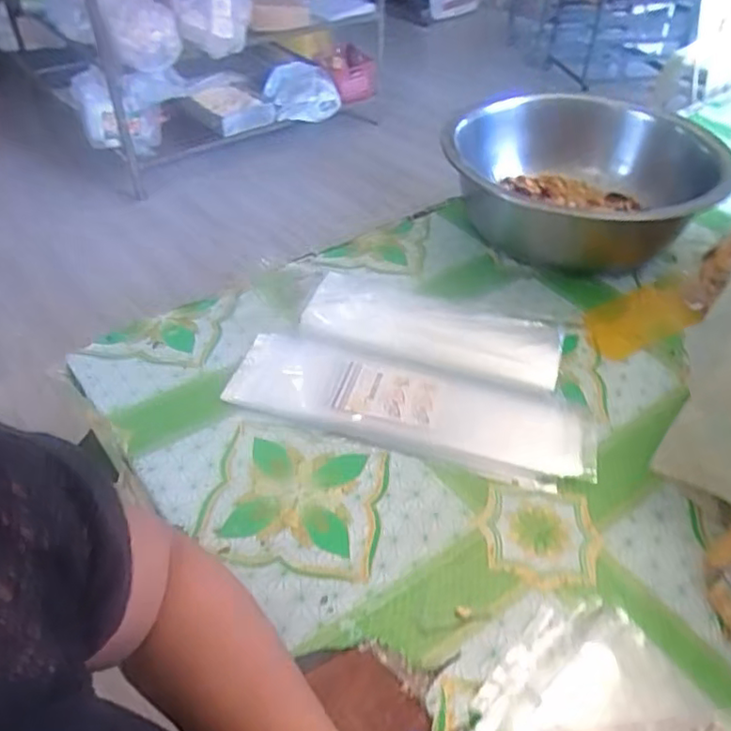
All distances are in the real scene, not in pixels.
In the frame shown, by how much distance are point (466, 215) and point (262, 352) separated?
0.396 m

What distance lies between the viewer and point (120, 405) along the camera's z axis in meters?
0.614

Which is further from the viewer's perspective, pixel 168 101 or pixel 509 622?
pixel 168 101

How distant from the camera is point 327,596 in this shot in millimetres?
466

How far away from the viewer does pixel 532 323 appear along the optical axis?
0.680m

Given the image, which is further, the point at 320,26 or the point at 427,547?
the point at 320,26

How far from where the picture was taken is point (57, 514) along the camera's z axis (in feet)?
0.746

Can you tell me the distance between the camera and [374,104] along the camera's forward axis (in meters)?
2.377

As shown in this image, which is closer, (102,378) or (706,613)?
(706,613)

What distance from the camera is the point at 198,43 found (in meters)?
2.006

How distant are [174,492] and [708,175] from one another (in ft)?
2.322

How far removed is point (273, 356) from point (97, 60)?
161.1 cm

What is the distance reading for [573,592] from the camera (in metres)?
0.488

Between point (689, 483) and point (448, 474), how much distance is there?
0.197 metres

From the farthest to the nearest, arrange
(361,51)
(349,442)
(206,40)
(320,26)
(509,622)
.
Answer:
(361,51), (320,26), (206,40), (349,442), (509,622)

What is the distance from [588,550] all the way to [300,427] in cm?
27.5

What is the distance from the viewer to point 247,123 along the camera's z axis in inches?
86.70

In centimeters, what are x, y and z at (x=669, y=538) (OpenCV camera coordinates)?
(25.0, 14.3, 51.3)

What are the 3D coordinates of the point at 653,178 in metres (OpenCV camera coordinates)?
(0.384, -0.250, 0.830)

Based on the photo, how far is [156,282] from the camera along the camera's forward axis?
6.142 feet

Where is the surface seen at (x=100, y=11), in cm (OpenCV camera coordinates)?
(-70.3, -93.7, 164.9)

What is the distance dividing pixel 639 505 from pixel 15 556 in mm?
496

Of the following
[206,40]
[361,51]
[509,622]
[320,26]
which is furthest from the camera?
[361,51]
